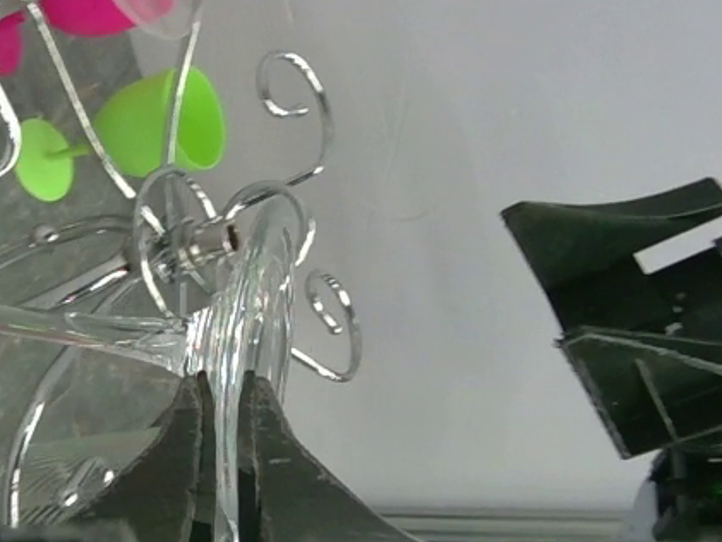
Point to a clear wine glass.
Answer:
(0, 323)

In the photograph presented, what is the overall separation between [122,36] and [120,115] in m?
0.256

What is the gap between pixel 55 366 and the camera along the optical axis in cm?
60.8

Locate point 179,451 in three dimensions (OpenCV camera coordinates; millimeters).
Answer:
(-25, 25, 98)

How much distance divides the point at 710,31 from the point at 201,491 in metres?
0.732

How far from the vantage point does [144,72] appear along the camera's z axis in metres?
0.807

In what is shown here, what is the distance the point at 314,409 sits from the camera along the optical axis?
97.0cm

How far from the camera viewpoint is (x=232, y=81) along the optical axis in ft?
2.722

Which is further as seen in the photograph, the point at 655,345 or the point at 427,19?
the point at 427,19

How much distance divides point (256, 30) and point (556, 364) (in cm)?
49.1

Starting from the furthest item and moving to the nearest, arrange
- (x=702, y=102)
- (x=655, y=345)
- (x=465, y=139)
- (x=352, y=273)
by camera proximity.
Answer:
(x=352, y=273) > (x=465, y=139) > (x=702, y=102) > (x=655, y=345)

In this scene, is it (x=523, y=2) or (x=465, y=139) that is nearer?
(x=523, y=2)

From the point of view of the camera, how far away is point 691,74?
2.358ft

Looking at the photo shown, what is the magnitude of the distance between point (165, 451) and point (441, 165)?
73.1 centimetres

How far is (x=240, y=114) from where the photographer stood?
84.2cm

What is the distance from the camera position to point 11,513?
537mm

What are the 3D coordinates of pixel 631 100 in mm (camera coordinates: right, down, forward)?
(245, -157, 739)

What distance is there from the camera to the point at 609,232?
403mm
